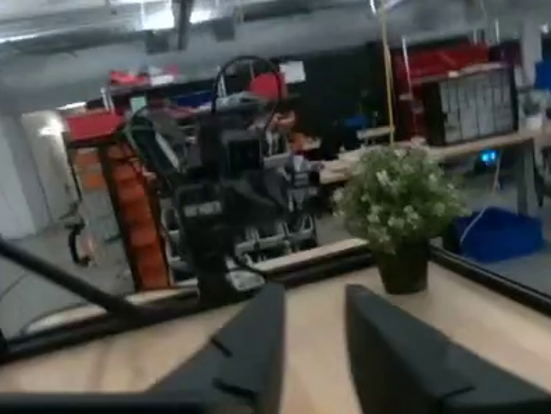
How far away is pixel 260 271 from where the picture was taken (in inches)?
30.34

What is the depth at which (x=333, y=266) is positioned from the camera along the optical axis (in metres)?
0.777

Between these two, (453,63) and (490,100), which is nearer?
(490,100)

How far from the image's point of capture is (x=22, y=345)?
68.7 centimetres

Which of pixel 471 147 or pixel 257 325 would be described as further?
pixel 471 147

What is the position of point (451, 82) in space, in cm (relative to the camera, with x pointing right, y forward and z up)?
(102.7, 265.9, 72.2)

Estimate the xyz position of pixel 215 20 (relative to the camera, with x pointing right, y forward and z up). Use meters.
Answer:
(-0.631, 4.797, 1.964)

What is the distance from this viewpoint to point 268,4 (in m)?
4.784

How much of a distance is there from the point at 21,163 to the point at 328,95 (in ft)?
10.966

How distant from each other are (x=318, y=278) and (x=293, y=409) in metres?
0.334

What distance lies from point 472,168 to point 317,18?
2421mm

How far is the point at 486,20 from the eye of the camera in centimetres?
492.0

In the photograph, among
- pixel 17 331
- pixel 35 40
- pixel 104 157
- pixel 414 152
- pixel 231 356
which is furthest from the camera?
pixel 35 40

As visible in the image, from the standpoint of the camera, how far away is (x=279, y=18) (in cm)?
483.4

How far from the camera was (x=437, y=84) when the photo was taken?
8.711 ft

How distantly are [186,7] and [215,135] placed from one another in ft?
15.240

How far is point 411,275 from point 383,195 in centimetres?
13.4

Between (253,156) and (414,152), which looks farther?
(414,152)

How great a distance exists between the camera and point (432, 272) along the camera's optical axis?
71.3 centimetres

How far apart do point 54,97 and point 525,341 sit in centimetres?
519.6

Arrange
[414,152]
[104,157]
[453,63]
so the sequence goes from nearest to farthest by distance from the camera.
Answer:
[414,152] → [104,157] → [453,63]

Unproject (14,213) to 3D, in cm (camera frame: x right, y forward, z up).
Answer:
(-284.4, 482.6, -6.9)

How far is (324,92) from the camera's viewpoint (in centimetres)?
458.0
